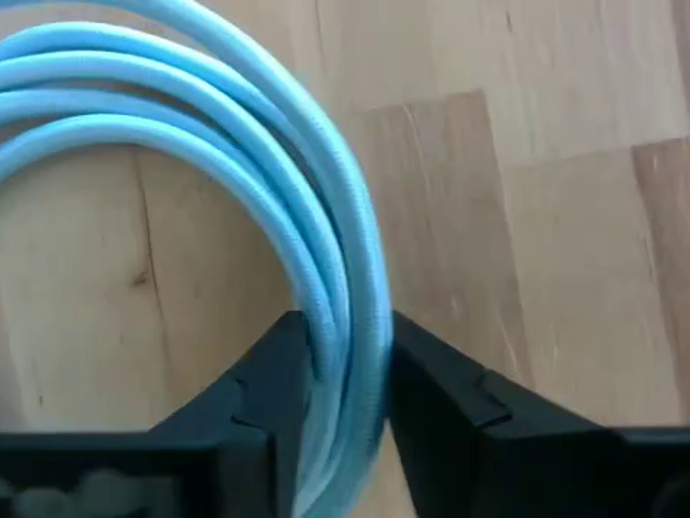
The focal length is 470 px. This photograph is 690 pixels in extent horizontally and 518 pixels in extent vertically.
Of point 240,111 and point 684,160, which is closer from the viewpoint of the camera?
point 240,111

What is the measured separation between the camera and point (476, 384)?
0.073 metres

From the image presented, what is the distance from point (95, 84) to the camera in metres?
0.101

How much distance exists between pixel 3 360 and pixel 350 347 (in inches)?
3.71

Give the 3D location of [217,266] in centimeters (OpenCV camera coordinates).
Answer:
(-3.1, 0.2, 11.2)

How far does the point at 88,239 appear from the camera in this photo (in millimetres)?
112

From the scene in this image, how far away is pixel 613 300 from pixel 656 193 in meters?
0.028

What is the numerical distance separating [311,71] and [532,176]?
0.062 metres

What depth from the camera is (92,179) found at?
0.110 meters

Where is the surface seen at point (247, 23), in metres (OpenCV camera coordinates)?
(-0.025, -0.060, 0.117)

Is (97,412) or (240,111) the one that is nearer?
(240,111)

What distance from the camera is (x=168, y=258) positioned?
0.112 meters

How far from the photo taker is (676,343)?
12.2 centimetres

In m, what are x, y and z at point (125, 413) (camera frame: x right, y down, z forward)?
(-0.058, 0.041, 0.118)

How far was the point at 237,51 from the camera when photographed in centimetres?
9.7

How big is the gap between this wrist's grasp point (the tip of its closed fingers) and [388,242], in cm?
2.7

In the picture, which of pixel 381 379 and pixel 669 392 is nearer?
pixel 381 379

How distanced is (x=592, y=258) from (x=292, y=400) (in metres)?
0.089

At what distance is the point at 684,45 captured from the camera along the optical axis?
0.117 meters

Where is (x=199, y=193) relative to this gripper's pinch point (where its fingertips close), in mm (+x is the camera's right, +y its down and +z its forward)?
(-36, -34, 0)

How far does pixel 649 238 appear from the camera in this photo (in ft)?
0.395

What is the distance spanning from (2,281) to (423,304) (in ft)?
0.363

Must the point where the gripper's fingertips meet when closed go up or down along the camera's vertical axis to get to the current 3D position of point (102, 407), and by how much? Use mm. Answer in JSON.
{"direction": "down", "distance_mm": 21}

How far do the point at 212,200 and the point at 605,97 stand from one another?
0.324 ft

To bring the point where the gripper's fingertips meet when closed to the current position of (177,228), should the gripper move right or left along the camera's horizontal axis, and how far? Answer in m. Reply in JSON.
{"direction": "left", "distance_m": 0.042}
